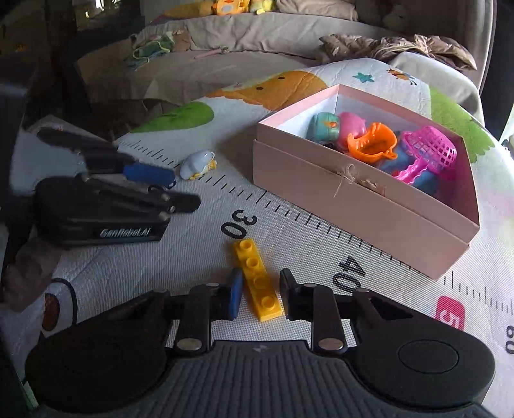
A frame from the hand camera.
Query: Looking at this picture, how long is the small pale blue toy, in inches? Answer in JSON.
Result: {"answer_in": 1.7}
Query: Depth estimate for the pink box, please. I need it in inches. Answer in JSON.
Result: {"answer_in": 7.0}
Query: How far apart, point to point, are the small pale blue toy at column 196, row 165 and the long yellow brick at column 257, row 283, in inches? Answer in JSON.
Result: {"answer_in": 5.5}
